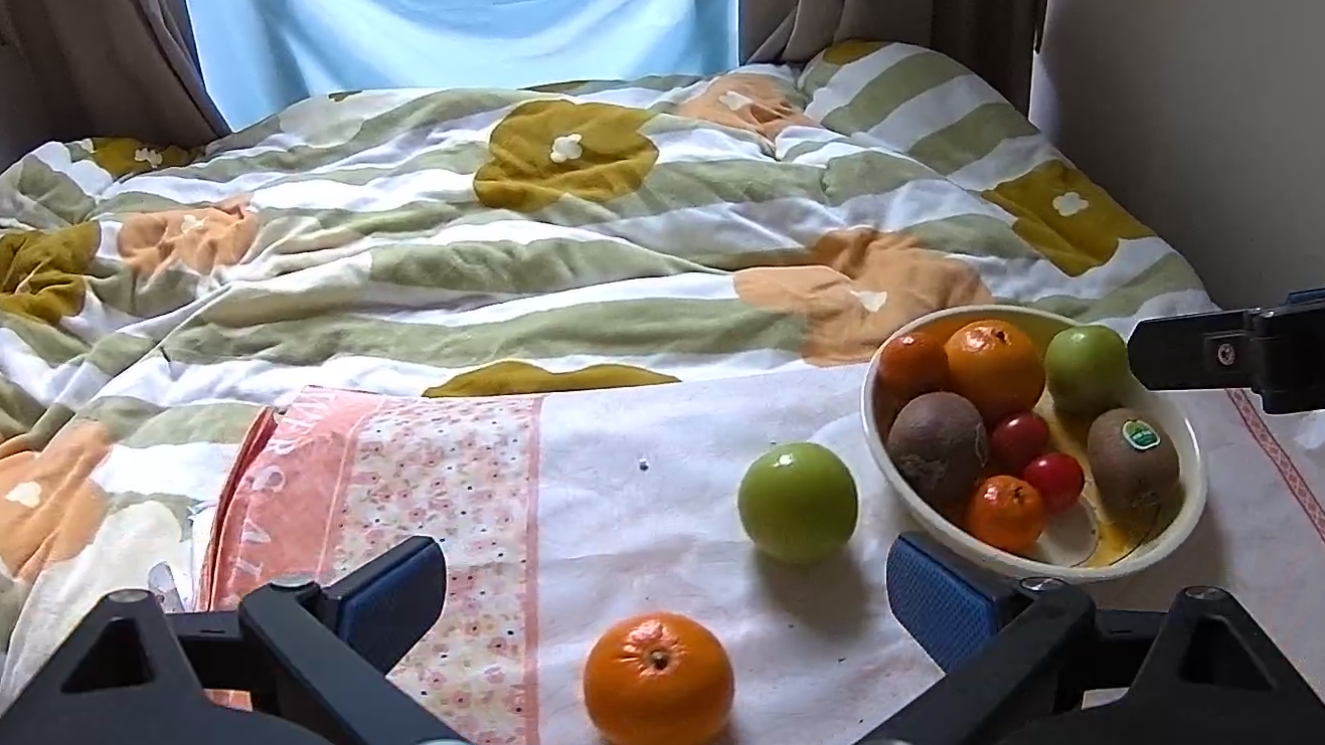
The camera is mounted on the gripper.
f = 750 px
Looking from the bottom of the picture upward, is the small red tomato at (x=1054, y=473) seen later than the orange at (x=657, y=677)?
yes
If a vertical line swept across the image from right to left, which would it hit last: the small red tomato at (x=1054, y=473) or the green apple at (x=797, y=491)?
the green apple
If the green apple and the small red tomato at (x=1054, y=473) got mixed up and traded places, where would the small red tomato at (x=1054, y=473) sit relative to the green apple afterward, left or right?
left
